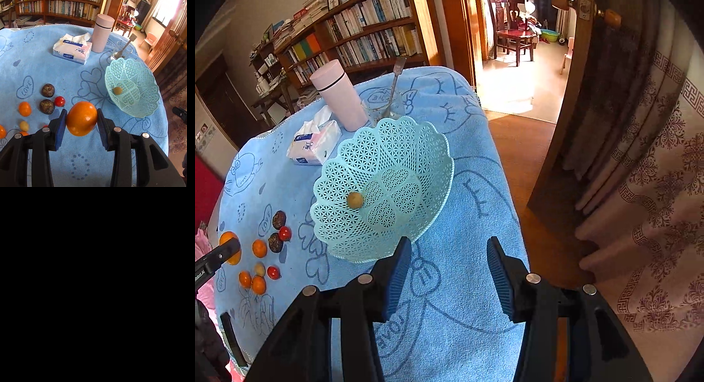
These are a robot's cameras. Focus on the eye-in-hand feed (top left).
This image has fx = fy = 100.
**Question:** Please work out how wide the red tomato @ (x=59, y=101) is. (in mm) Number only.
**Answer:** 30

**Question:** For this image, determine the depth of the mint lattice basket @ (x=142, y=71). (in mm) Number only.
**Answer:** 315

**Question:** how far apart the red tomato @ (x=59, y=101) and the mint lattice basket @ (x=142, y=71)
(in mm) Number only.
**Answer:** 314

